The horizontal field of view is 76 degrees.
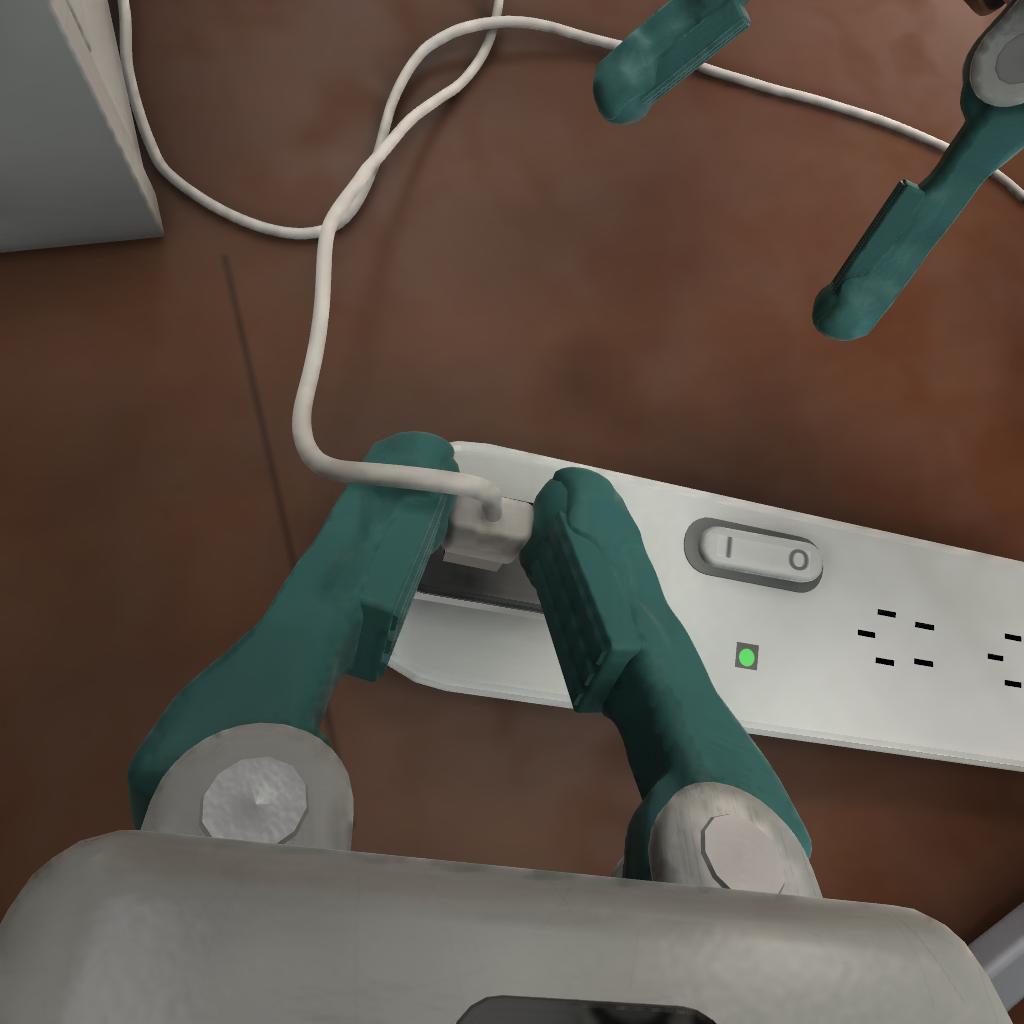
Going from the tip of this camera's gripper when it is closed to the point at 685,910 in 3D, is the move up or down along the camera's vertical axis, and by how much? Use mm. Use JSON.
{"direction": "down", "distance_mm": 32}

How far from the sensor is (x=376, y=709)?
20.7 cm

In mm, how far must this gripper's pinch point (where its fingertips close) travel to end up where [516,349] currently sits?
128

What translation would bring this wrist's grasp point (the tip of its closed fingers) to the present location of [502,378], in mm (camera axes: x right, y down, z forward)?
(1, -46, 112)

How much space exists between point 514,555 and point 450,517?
17 millimetres

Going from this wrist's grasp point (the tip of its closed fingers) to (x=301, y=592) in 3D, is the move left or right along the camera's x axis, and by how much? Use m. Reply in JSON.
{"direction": "left", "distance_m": 0.023}

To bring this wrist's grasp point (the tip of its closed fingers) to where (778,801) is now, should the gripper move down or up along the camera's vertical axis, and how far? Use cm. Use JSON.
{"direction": "down", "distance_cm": 3.7}

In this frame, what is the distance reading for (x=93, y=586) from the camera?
19.4cm

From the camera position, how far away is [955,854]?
24.7 cm

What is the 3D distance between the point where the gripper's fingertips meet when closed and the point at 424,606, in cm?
7.5

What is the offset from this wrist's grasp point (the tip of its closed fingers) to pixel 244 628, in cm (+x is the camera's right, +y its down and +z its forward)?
(-7.9, 3.8, 7.9)

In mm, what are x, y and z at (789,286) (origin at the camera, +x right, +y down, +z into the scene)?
(115, -94, 271)

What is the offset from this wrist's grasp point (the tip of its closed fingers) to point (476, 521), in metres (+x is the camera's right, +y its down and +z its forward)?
(-0.002, 0.004, -0.009)

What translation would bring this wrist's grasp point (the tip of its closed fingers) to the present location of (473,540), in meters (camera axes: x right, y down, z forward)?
(-0.003, 0.007, -0.004)

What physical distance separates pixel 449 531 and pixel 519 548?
0.01 m

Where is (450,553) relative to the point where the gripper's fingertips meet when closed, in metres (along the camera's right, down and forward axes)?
(-0.008, 0.011, 0.010)

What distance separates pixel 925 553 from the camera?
0.23m

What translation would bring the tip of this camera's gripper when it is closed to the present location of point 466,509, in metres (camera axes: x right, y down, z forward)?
(-0.004, 0.002, -0.008)

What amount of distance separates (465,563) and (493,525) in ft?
0.08

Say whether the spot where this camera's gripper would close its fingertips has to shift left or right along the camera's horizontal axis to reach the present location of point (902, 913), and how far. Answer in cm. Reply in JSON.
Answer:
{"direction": "right", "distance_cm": 3.7}
